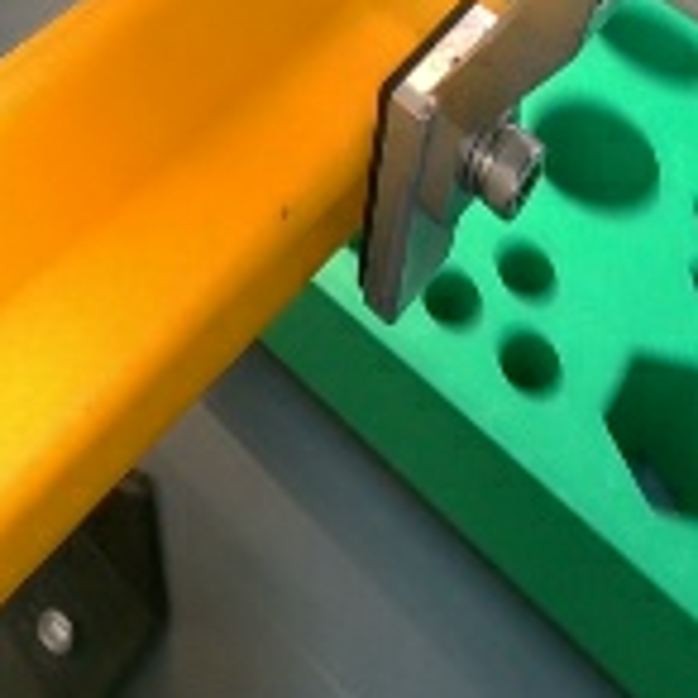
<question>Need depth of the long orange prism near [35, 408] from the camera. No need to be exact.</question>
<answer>I'd estimate 11cm.</answer>
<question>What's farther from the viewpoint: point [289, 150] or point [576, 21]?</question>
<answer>That would be point [289, 150].</answer>
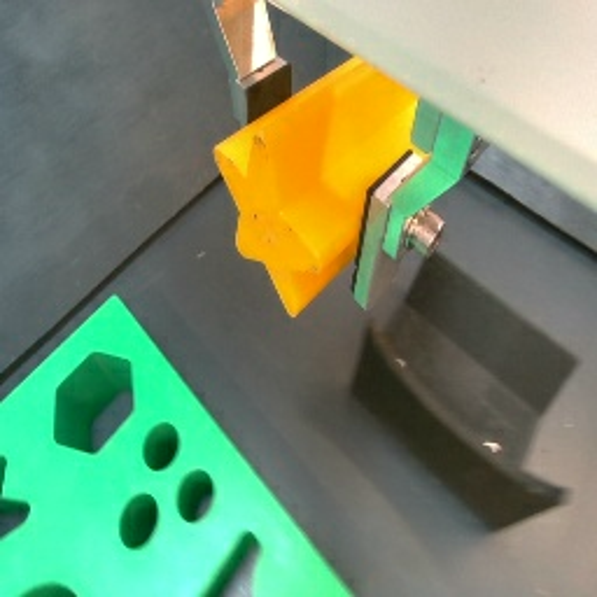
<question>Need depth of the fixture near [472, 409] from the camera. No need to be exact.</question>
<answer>I'd estimate 27cm.</answer>
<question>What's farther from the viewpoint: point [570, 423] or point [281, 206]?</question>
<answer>That would be point [570, 423].</answer>
